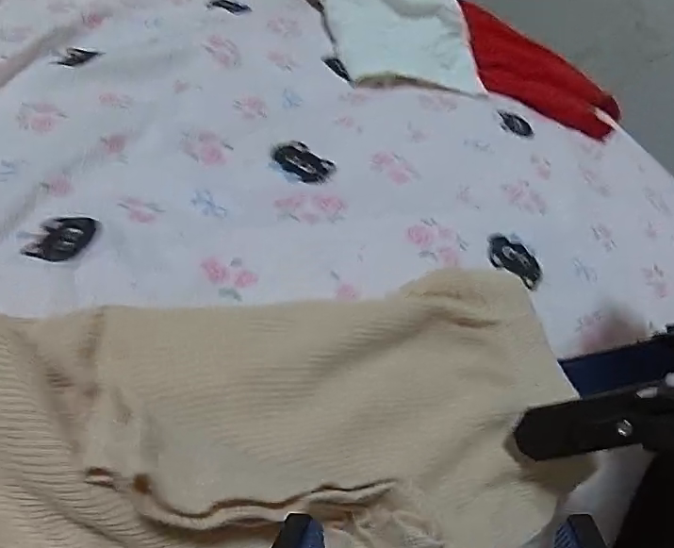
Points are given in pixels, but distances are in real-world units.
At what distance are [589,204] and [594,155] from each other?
74 millimetres

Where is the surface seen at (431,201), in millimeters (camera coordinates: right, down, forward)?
(48, -38, 296)

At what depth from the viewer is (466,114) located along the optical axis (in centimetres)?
38.0

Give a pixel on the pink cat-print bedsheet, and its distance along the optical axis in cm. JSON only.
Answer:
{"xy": [54, 76], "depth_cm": 28.6}

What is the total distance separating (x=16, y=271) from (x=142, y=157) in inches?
3.76

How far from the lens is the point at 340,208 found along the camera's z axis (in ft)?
0.886

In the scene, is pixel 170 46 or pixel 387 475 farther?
pixel 170 46

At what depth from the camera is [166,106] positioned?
11.78 inches

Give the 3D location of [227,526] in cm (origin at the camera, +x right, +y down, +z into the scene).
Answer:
(-3.2, 6.7, 14.6)

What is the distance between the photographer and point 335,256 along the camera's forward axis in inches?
9.77

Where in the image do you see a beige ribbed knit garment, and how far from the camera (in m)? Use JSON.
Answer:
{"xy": [167, 435], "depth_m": 0.162}

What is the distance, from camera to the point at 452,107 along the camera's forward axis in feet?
1.256

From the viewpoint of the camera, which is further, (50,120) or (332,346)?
(50,120)

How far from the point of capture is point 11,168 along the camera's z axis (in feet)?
0.767

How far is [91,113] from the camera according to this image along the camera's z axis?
0.907 ft

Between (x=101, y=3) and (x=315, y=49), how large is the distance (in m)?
0.159

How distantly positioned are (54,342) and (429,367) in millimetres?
131

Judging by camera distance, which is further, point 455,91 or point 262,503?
point 455,91

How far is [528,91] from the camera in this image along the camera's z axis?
42.7 cm
